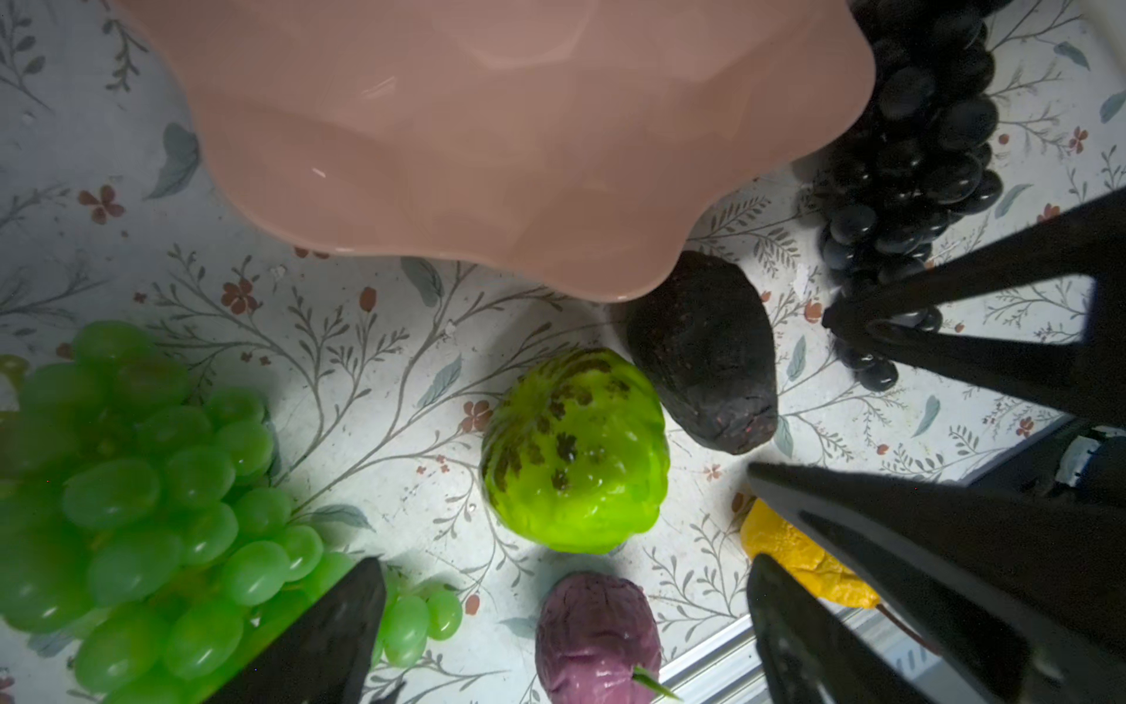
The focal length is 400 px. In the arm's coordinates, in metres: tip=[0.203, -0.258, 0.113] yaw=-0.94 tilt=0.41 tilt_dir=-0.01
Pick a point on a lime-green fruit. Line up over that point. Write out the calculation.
Lime-green fruit: at (576, 451)
Where the gripper would land: (536, 504)
Error right in the picture ~ 0.013 m
Error up in the picture ~ 0.016 m
Picture right, in the arm's axes = (cos(yaw), sin(yaw)) = (cos(-0.94), sin(-0.94)) = (0.590, -0.808)
Picture up, in the arm's axes = (-sin(yaw), cos(yaw)) = (0.808, 0.590)
Move = error right * picture right + error up * picture up = 0.013 * (0.590, -0.808) + 0.016 * (0.808, 0.590) = (0.021, -0.001) m
New position = tip + move = (0.203, -0.258) + (0.021, -0.001) = (0.224, -0.259) m
Length of the move = sqrt(0.021**2 + (-0.001)**2) = 0.021 m
Lined up before moving (within 0.02 m)? 0.021 >= 0.02, so no
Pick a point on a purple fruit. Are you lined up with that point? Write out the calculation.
Purple fruit: at (598, 641)
Where the gripper would land: (536, 504)
Error right in the picture ~ 0.030 m
Error up in the picture ~ -0.073 m
Picture right, in the arm's axes = (cos(yaw), sin(yaw)) = (cos(-0.94), sin(-0.94)) = (0.590, -0.808)
Picture up, in the arm's axes = (-sin(yaw), cos(yaw)) = (0.808, 0.590)
Move = error right * picture right + error up * picture up = 0.030 * (0.590, -0.808) + (-0.073) * (0.808, 0.590) = (-0.041, -0.067) m
New position = tip + move = (0.203, -0.258) + (-0.041, -0.067) = (0.162, -0.325) m
Length of the move = sqrt((-0.041)**2 + (-0.067)**2) = 0.079 m
Lined up (within 0.02 m)? 0.079 >= 0.02, so no
